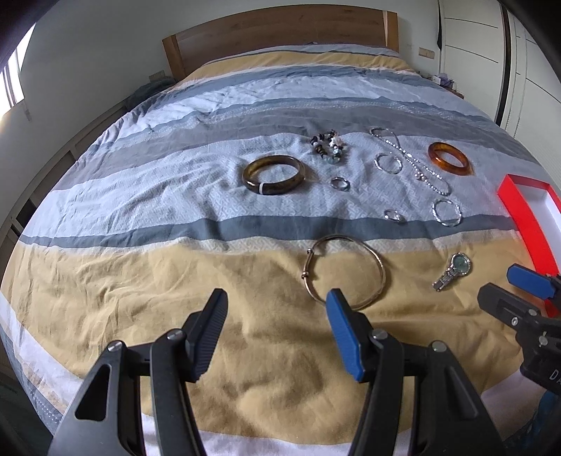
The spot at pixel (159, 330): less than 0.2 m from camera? Yep.
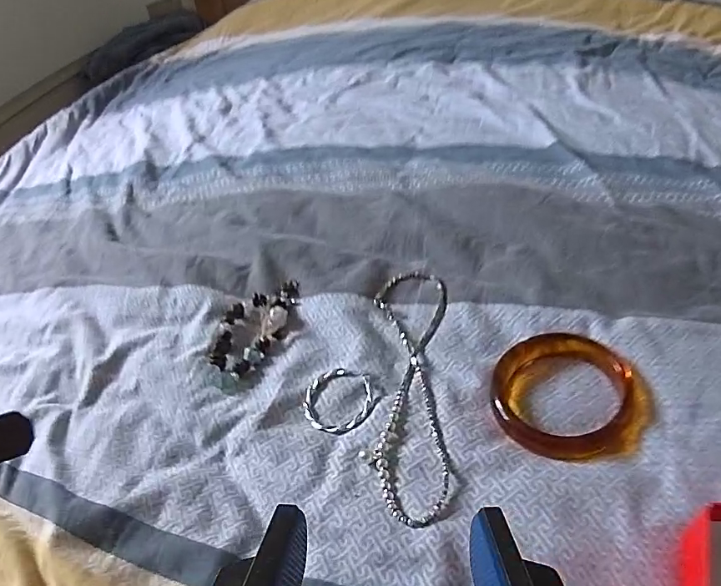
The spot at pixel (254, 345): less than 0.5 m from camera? Yep.
